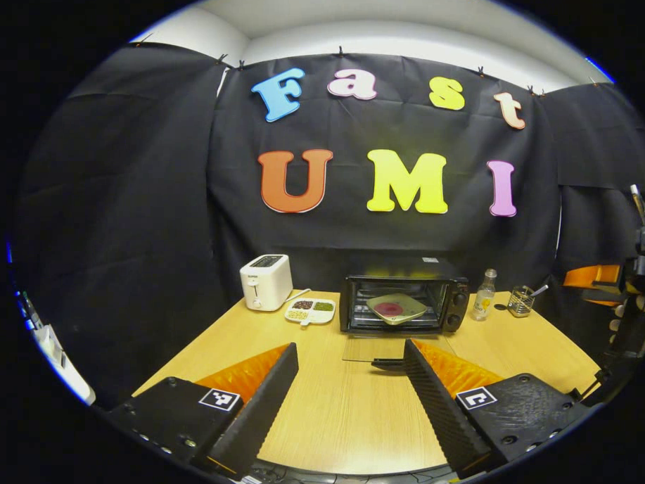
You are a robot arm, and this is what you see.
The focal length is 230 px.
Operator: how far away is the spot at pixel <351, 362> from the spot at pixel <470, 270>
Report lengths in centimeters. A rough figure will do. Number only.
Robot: 70
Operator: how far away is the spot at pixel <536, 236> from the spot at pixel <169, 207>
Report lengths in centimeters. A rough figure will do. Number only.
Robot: 157
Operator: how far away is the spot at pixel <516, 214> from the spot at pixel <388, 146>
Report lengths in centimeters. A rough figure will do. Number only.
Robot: 67
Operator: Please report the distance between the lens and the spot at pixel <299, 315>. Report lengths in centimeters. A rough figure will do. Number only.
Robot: 64
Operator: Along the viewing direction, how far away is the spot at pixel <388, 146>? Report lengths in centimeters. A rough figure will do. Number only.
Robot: 79
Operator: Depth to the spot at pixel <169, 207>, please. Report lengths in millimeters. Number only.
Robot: 696
